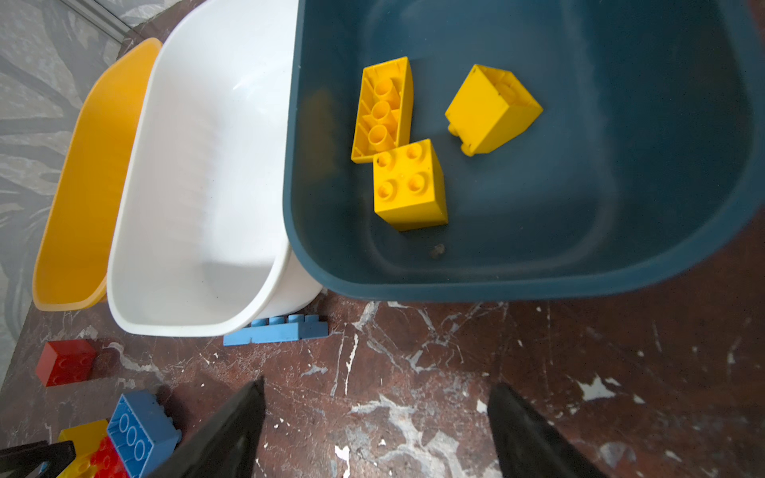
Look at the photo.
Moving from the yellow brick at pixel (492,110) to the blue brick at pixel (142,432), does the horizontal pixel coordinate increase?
no

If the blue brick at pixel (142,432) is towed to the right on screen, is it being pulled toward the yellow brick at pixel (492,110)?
yes

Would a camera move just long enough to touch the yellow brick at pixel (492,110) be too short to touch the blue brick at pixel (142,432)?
yes

